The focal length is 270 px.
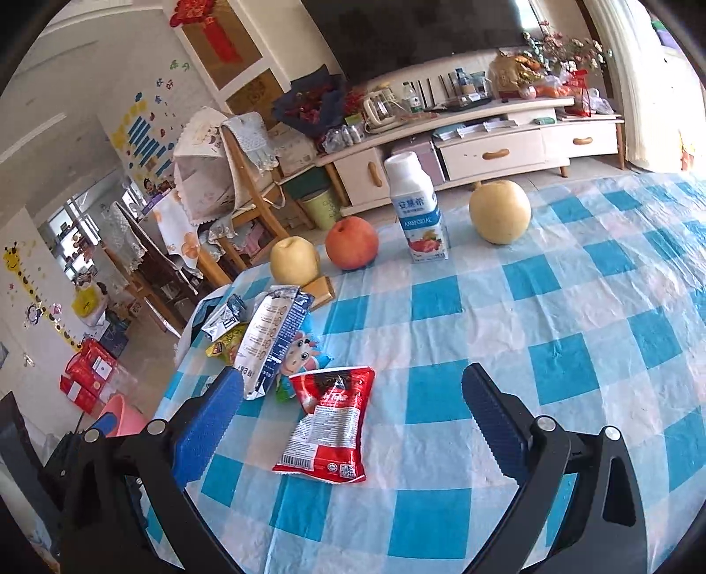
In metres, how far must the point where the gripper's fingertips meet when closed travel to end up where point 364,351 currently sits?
0.150

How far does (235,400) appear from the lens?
9.8 centimetres

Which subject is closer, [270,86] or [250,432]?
[250,432]

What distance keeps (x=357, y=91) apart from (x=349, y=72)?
5.27 inches

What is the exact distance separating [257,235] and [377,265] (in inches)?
69.70

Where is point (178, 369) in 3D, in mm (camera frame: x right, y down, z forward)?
(-319, 139, 402)

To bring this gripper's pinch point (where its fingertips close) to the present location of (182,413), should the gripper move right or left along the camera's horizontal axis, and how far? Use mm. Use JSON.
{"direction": "left", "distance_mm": 58}

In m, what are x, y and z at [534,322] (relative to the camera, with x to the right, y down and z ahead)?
(0.164, 0.028, 0.208)

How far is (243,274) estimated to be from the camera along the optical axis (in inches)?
22.79

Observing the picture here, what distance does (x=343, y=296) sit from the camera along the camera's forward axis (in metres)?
0.363

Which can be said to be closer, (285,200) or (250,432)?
(250,432)

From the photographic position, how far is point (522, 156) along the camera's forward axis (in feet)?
3.397

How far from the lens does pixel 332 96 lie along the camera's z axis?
1.131m

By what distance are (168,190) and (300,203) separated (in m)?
0.829

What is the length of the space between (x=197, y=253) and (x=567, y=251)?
5.147ft

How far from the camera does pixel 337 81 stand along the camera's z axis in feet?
3.733

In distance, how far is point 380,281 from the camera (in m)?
0.351

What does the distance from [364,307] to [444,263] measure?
0.369ft

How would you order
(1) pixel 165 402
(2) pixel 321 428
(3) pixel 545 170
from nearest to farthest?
(2) pixel 321 428
(1) pixel 165 402
(3) pixel 545 170

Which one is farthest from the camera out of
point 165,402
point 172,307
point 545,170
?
point 172,307

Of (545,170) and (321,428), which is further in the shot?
(545,170)

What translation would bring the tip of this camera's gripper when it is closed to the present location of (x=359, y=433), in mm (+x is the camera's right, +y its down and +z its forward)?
(3, 81, 76)

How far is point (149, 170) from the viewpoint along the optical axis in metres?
1.853

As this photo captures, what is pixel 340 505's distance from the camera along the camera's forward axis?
0.166 metres

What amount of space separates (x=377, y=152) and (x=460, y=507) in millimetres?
1403

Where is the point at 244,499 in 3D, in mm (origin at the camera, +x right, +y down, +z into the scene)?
(-108, 203, 192)

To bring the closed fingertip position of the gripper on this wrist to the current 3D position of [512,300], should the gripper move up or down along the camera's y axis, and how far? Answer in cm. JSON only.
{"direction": "up", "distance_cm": 2.8}
